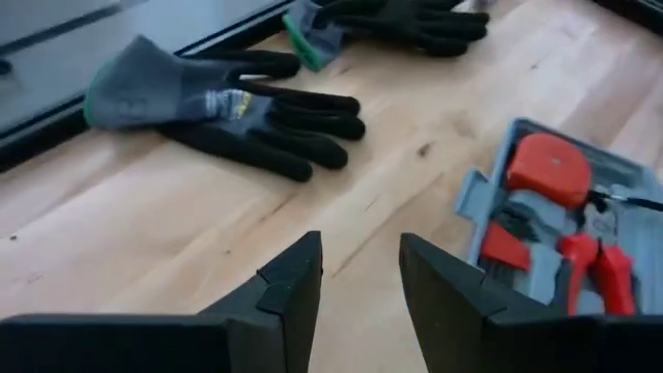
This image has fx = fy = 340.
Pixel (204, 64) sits 28.9 centimetres from the camera.
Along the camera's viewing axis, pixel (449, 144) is 29.9 centimetres out.
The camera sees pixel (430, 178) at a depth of 27.9 centimetres.
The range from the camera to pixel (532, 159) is 26.3 centimetres.
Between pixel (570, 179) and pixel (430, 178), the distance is 10.4 centimetres.
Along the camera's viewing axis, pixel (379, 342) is 21.3 centimetres out.
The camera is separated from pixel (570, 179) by 25.5 centimetres.
